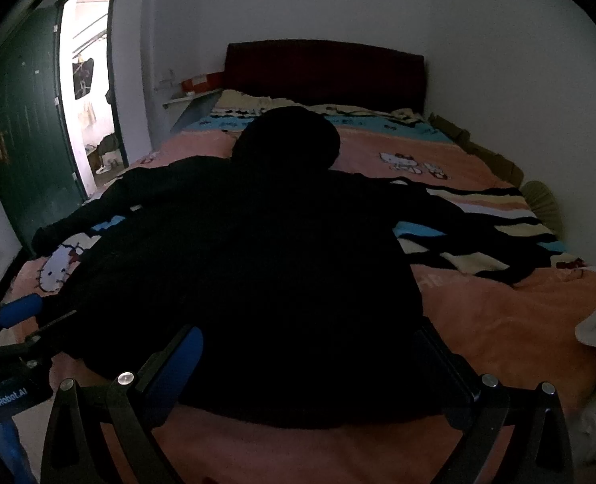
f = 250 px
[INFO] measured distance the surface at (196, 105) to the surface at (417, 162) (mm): 1509
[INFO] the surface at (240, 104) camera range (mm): 1489
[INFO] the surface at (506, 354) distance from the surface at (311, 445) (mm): 264
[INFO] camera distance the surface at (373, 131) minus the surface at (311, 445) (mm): 961
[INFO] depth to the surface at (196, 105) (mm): 1473
